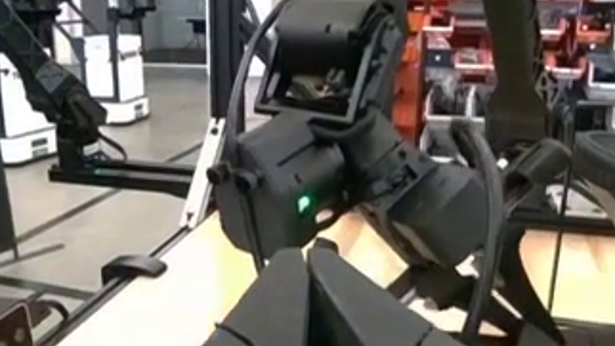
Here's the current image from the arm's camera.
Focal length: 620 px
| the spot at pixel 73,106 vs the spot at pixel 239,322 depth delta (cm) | 71.6 |
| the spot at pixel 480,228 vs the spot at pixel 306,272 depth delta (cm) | 27.4 |
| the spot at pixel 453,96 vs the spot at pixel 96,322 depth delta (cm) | 174.6 |
